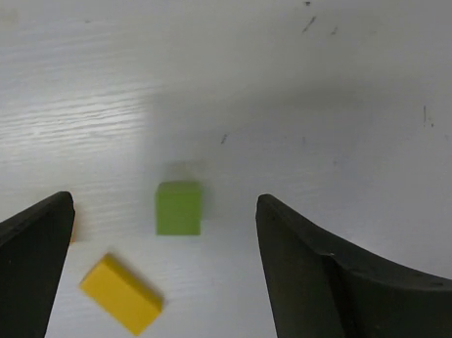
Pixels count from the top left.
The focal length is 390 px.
Input: If the gripper wants to line up with the yellow block at pixel 121,293, which way should it move laterally? Format: JSON
Output: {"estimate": "left"}
Input: Where is the yellow block at pixel 121,293 vertically in the frame compared to the green block at pixel 179,207, up or down? Format: JSON
Output: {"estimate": "down"}
